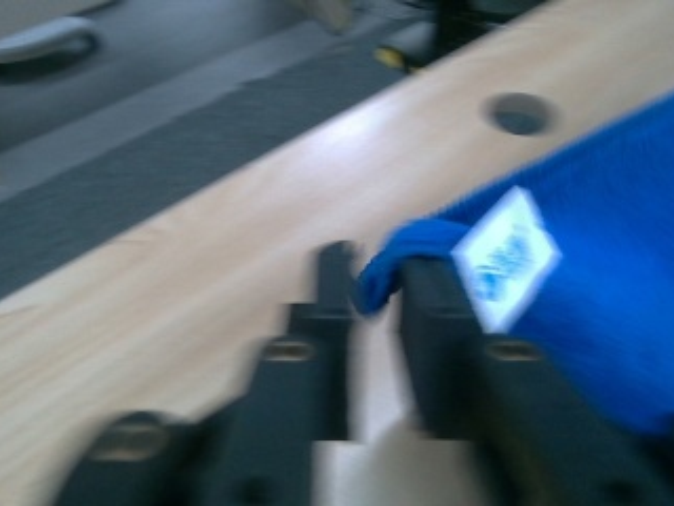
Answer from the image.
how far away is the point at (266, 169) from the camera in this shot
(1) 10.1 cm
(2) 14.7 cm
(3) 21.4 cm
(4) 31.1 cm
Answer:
4
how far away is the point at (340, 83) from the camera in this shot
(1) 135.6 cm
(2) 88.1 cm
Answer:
1
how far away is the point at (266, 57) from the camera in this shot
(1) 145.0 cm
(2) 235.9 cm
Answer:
1
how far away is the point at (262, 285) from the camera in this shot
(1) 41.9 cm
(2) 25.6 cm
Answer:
2
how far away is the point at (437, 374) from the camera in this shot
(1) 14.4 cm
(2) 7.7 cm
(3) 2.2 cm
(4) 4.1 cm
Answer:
2
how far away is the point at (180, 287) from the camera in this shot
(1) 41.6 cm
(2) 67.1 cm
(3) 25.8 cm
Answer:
3
